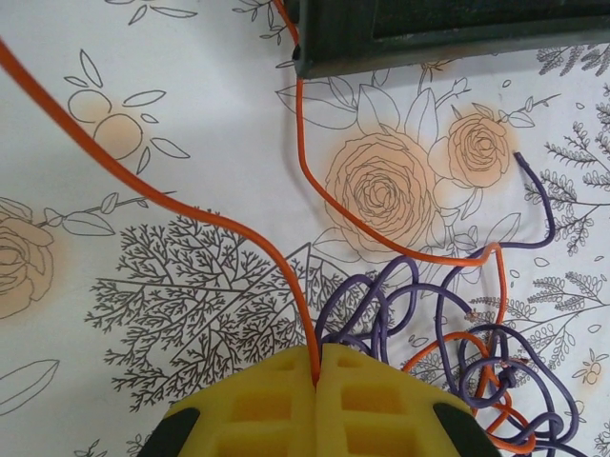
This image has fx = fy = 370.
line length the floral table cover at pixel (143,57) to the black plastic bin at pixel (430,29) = 7.4 cm
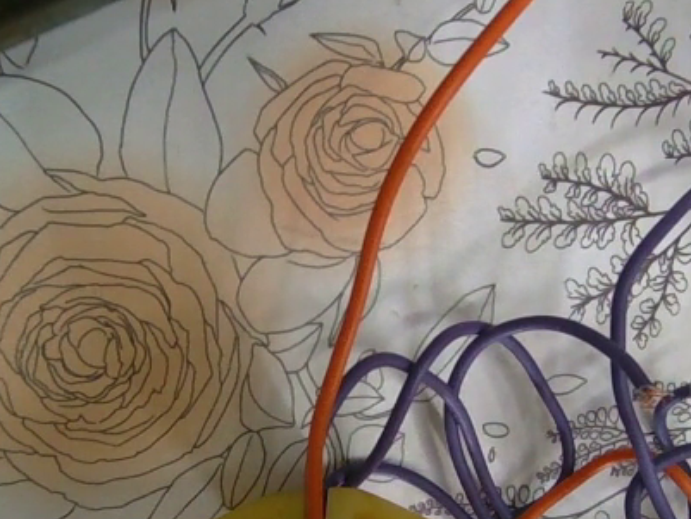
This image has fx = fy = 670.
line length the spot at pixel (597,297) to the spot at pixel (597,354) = 0.9 cm
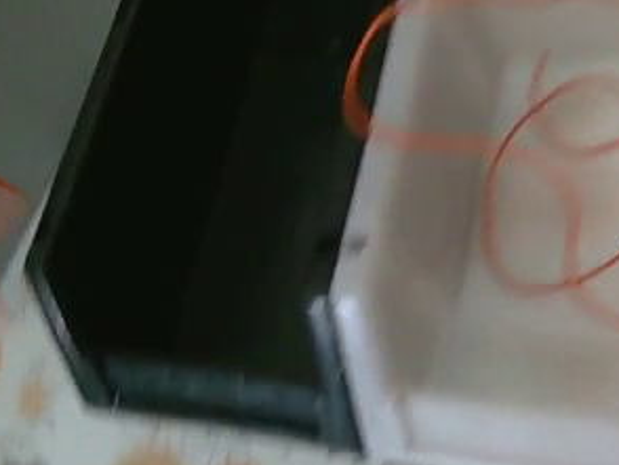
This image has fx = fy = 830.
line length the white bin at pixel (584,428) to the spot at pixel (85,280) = 18.5 cm
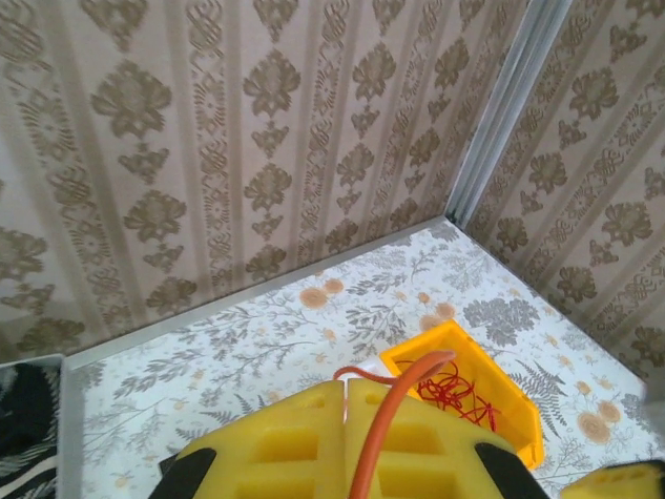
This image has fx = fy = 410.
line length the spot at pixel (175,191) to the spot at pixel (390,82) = 30.3 cm
